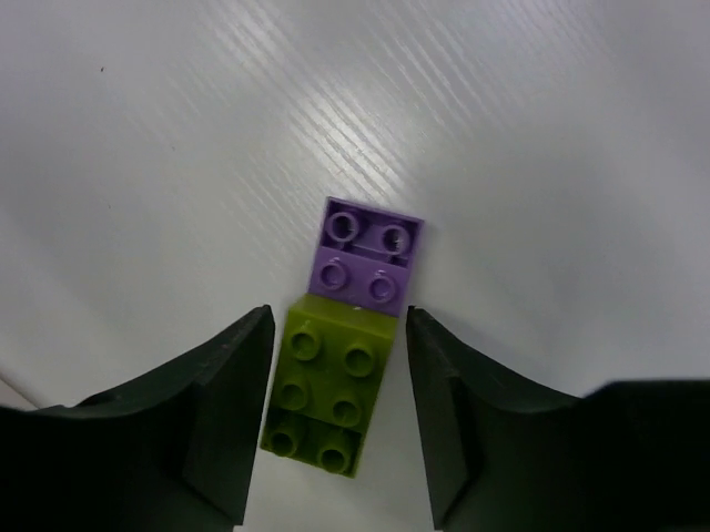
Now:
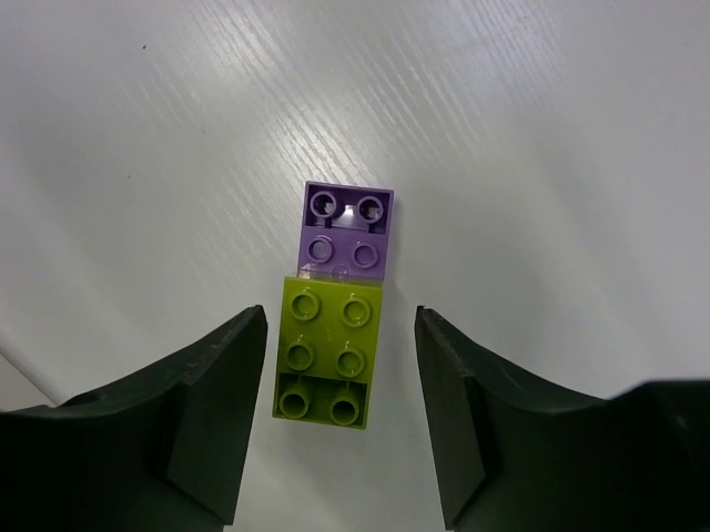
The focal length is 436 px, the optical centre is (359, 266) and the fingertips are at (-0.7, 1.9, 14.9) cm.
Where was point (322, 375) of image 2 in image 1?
[316, 416]
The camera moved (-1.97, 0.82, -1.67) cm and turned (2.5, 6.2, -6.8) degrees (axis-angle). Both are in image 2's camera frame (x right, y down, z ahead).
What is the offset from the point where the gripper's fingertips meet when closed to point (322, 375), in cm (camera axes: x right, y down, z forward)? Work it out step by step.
In image 1: (316, 416)
Lens distortion: small
Without the rotation = (316, 416) rotated by (-2.5, -6.2, 6.8) degrees = (247, 431)
Disparity in x = 247 − 322 = -75 px
Pixels from centre = 247 − 359 = -112 px
Depth = (focal length × move right − pixels from centre × move ahead) ÷ disparity = (436 × (-1.97) − (-112) × (-1.67)) ÷ (-75) = (-858.92 − 187.04) ÷ (-75) = -1045.96 ÷ (-75) = 13.9 cm
Right of the camera = (x − centre x) × depth ÷ focal length = (322 − 359) × 13.9 ÷ 436 = -1.2 cm
Down from the camera = (y − centre y) × depth ÷ focal length = (375 − 266) × 13.9 ÷ 436 = 3.5 cm
From the fingertips = (right, down, depth) − fingertips = (-1.2, 3.5, 13.9) − (-0.7, 1.9, 14.9) = (-0.5, 1.6, -1.0) cm
Between the fingers? yes
